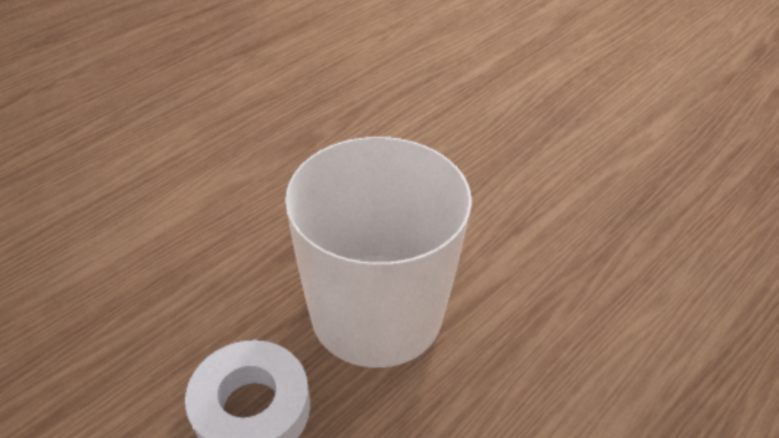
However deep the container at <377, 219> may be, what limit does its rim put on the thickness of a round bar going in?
93 millimetres.
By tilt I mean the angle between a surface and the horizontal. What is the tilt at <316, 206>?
87°.
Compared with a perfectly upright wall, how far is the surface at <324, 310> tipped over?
4°.
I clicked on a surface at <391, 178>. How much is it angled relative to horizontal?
87°.
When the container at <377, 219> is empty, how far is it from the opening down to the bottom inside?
94 millimetres.
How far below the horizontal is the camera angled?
45°.
